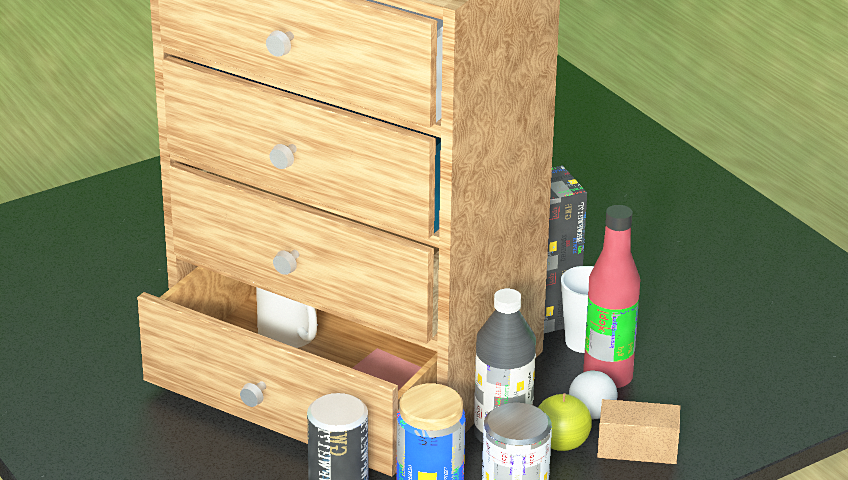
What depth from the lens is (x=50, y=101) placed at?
450.4 centimetres

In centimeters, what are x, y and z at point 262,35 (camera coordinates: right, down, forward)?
(-17.2, -21.8, 232.4)

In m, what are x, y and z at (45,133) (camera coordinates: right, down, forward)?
(-0.763, -0.215, 4.394)

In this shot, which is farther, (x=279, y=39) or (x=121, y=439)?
(x=121, y=439)

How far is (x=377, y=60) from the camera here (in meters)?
2.257

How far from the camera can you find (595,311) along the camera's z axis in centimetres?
255.3

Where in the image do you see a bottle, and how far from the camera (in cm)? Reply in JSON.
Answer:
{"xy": [503, 359], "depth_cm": 243.6}

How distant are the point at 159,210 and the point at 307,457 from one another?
0.569m

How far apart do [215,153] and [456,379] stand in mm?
372

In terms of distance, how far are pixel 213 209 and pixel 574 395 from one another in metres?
0.469

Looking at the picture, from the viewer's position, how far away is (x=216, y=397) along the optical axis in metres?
2.528

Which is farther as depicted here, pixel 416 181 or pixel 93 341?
pixel 93 341

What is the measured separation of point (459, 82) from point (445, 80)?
0.054ft

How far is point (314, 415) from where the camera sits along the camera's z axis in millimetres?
2354

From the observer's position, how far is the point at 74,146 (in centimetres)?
435.3

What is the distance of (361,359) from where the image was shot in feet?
8.591

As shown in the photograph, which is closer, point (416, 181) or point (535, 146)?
point (416, 181)

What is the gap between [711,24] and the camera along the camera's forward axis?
189.92 inches
